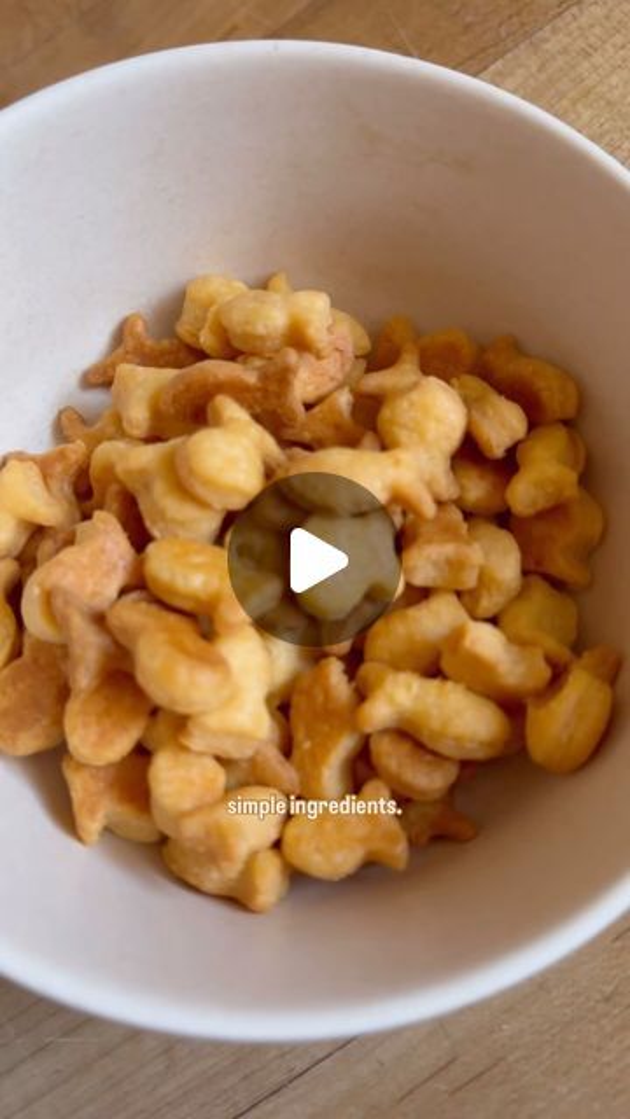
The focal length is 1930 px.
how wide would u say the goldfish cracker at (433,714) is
0.011 m
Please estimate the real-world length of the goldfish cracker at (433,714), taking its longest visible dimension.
0.027 m
